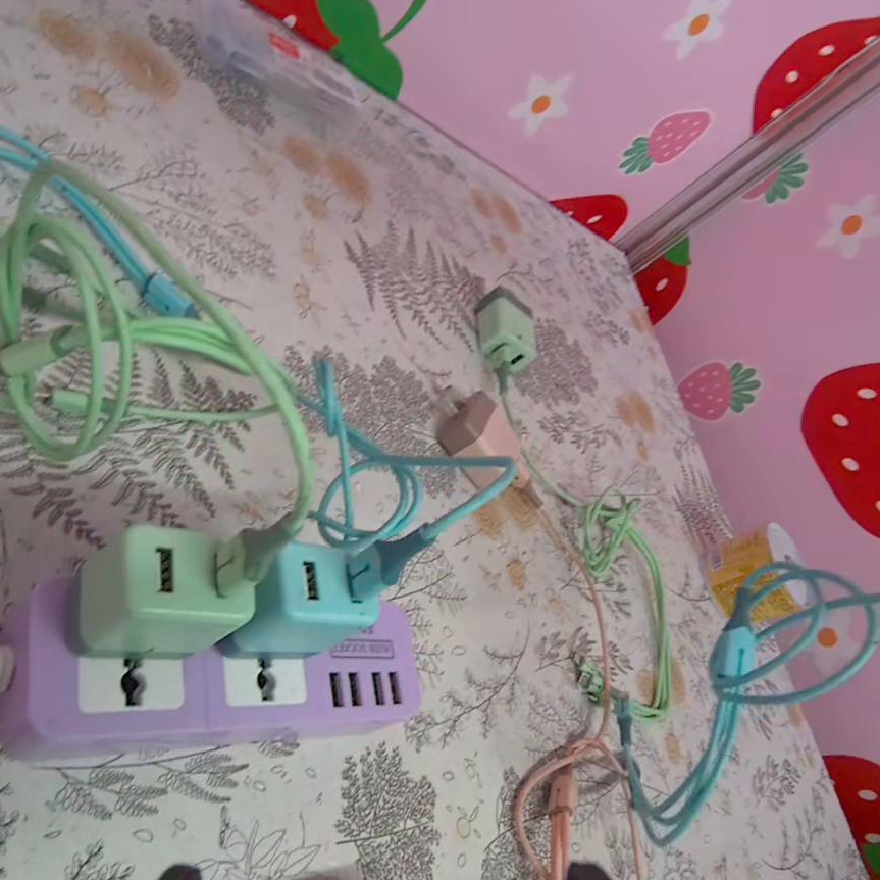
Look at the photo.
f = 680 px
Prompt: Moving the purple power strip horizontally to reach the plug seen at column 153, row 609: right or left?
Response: left

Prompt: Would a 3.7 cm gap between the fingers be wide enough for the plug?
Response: no

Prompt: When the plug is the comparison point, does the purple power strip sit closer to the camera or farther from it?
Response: farther

